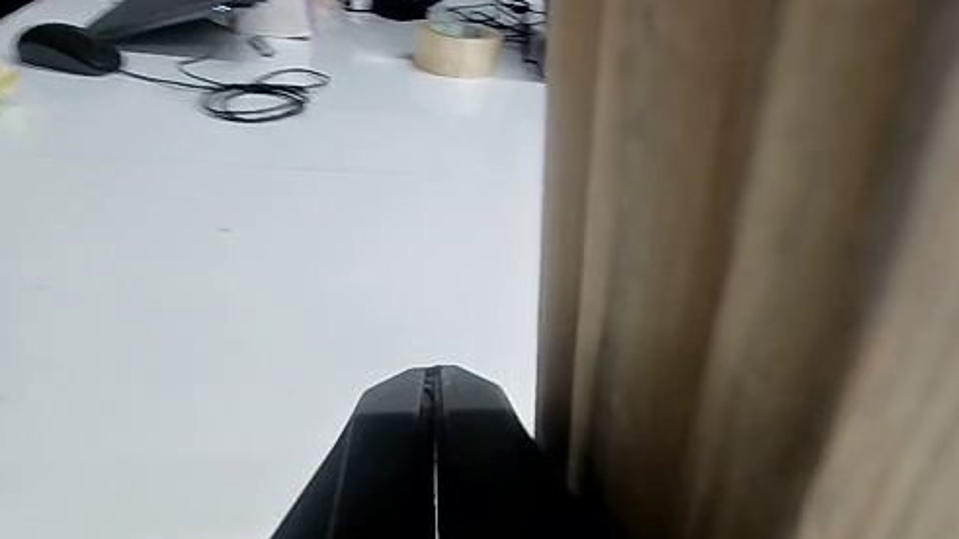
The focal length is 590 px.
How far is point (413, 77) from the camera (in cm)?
72.7
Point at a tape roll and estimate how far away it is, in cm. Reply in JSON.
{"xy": [450, 47], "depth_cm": 72.4}
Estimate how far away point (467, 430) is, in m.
0.076
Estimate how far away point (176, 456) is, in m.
0.249
